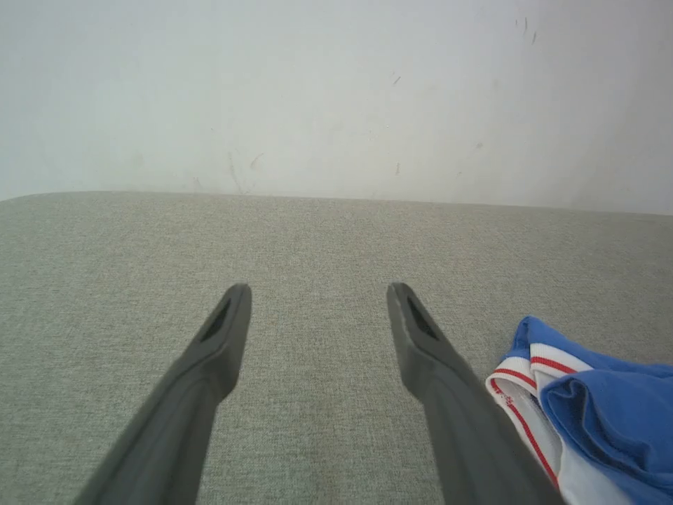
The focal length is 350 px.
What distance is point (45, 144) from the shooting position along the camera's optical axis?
0.510 meters

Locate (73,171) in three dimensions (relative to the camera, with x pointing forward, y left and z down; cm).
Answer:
(54.1, 42.5, -13.0)

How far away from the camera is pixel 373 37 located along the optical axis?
0.452 m

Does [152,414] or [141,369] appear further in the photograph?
[141,369]

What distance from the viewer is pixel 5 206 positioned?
1.237ft

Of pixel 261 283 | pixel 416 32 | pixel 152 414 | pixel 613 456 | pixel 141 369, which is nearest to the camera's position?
pixel 152 414

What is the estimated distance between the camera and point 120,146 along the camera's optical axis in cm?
52.3

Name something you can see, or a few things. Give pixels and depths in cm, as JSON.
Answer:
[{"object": "scuffed white wall", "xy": [334, 91], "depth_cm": 49.2}]

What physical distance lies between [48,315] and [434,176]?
21.04 inches

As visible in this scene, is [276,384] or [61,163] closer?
[276,384]

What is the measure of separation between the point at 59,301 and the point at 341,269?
0.215m

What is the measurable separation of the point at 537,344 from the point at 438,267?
112 mm

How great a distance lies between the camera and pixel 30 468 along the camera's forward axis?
0.163 metres

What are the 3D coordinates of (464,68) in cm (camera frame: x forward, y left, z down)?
(48.2, -18.1, -26.1)

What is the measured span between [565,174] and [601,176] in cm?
7.2

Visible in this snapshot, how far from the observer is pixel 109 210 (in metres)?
0.372

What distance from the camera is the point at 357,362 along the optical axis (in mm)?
222

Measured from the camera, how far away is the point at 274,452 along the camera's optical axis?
0.585ft
